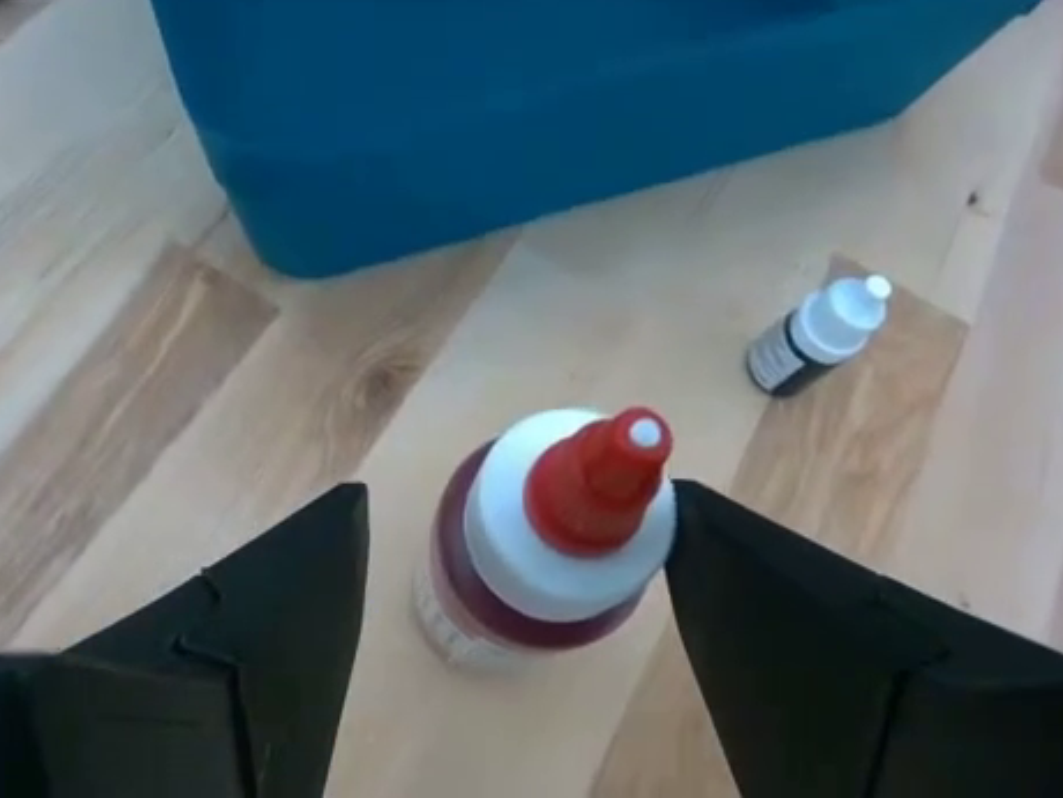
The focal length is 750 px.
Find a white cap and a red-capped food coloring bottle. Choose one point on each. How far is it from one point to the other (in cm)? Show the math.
White cap: pixel (842, 315), depth: about 18.3 cm
Red-capped food coloring bottle: pixel (553, 528), depth: about 9.5 cm
Offset in the image plane: about 9.0 cm
Depth offset = 18.3 - 9.5 = 8.8 cm
Total distance = sqrt(offset in the image plane^2 + depth offset^2) = sqrt(9.0^2 + 8.8^2) = 12.6 cm
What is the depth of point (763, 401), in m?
0.217
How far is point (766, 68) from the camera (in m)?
0.193
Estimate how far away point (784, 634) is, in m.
0.073
